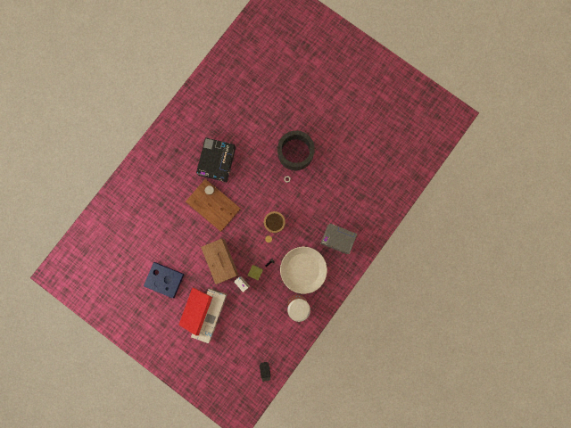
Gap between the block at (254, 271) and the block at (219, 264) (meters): 0.025
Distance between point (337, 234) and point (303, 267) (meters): 0.134
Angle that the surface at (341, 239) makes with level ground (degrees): 0
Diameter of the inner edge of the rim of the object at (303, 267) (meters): 0.119
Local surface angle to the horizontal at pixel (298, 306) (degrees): 1
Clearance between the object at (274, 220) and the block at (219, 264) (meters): 0.113
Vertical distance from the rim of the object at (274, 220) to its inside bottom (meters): 0.043
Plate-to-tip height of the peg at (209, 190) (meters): 0.017
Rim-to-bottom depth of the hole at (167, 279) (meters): 0.008
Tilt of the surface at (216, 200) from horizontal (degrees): 1
